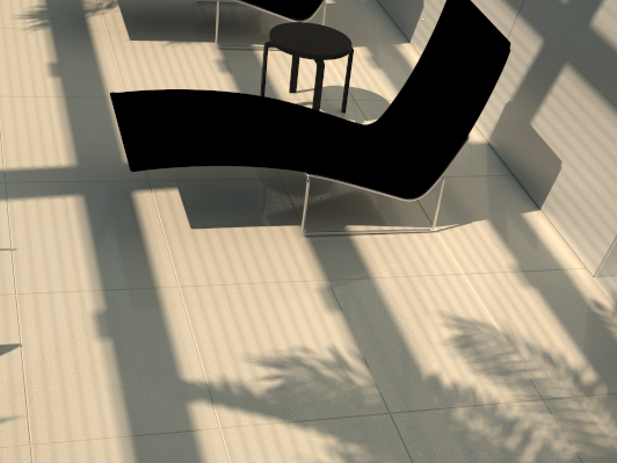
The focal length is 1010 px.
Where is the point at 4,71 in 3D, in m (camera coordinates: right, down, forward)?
(-2.07, -1.05, 7.46)

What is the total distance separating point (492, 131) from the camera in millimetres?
7414

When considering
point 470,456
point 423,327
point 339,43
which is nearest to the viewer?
point 470,456

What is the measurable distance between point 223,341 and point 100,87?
115 inches

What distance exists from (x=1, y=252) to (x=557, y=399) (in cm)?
301

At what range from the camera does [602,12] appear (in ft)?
21.2

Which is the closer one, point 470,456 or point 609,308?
point 470,456

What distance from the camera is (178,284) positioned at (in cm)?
550

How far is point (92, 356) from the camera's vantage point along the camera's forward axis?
193 inches

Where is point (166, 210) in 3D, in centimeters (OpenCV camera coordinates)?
(-82, -11, 613)

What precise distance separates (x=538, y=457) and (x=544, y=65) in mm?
3189

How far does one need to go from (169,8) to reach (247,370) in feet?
15.3

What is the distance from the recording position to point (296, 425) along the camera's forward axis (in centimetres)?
462

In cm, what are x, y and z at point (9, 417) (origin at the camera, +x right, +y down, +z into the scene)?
(-132, 81, 447)

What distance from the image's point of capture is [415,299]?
221 inches

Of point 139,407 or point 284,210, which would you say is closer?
point 139,407

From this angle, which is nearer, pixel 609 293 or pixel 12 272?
pixel 12 272

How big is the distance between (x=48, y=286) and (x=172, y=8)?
4.04 m

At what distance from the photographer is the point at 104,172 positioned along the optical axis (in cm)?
643

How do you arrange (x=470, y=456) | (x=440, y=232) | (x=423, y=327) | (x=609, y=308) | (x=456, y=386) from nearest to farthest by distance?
(x=470, y=456), (x=456, y=386), (x=423, y=327), (x=609, y=308), (x=440, y=232)

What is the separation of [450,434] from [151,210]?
2.38m

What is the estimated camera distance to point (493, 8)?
25.3ft

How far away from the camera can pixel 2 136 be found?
666 cm
